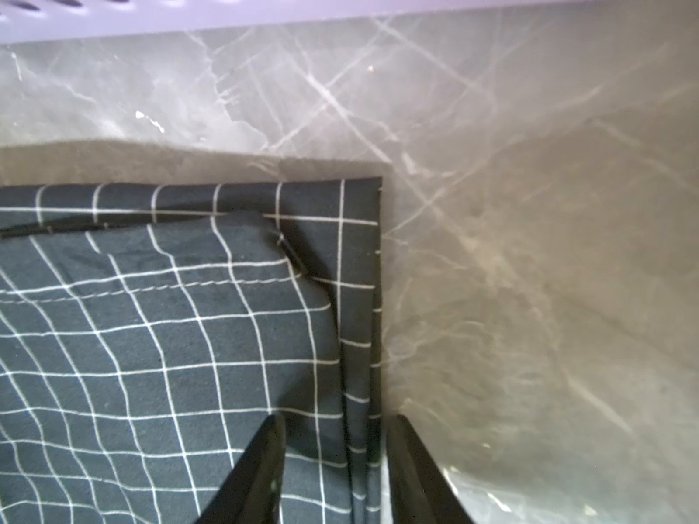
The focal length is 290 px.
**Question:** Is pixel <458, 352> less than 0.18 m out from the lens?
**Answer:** Yep

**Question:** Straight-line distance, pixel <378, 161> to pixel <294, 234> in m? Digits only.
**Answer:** 0.032

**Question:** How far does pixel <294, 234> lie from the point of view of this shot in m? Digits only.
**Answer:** 0.082

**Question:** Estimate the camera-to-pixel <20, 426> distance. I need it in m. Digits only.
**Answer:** 0.114

